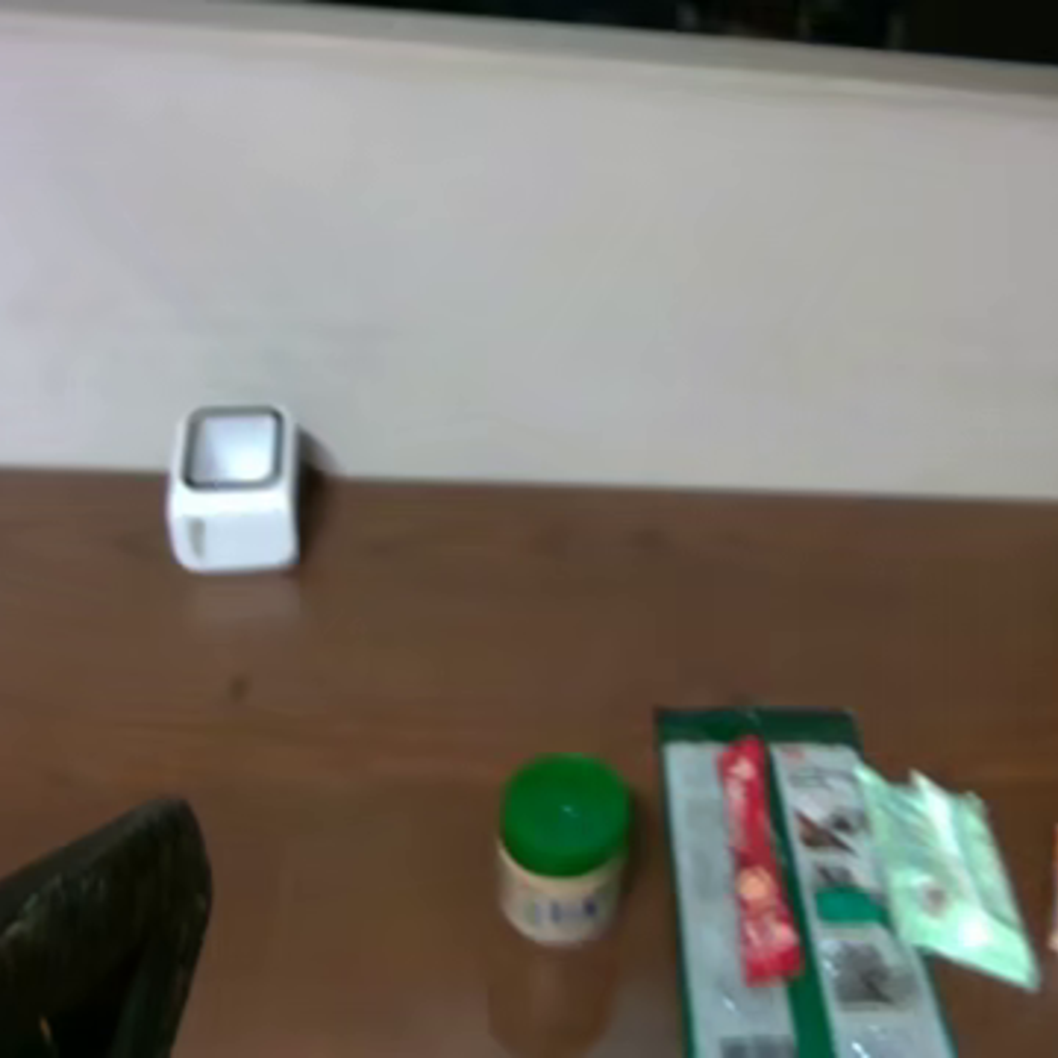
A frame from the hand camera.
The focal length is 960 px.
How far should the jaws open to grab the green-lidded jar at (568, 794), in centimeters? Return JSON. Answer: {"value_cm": 6.2}
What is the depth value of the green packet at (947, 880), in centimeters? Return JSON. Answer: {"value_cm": 53.8}
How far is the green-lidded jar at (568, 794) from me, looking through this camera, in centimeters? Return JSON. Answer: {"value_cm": 49.6}
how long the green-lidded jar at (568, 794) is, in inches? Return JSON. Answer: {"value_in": 3.8}
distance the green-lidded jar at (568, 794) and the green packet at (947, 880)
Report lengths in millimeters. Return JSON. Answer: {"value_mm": 223}
